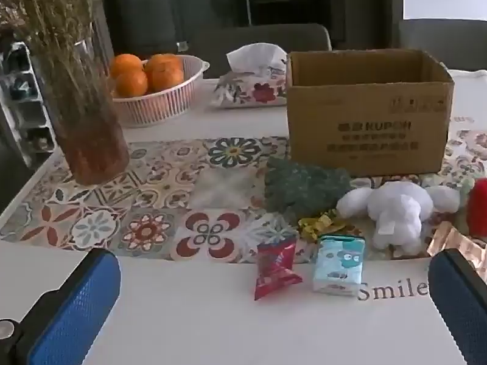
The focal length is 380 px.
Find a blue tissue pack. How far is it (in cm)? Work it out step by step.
Location: (340, 252)
Edges: (315, 262), (361, 267)
Apparent size = √((361 - 315)² + (267 - 262)²) = 46 px
True size ≈ 5.0 cm
Distance = focal length · true size / apparent size = 380 · 5.0 / 46 = 41.3 cm
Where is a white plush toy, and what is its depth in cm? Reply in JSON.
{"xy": [398, 208], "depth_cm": 40.1}
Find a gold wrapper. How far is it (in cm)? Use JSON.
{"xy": [445, 238], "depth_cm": 38.8}
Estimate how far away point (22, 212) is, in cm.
54.3
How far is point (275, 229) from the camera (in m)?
0.479
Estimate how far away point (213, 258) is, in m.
0.445
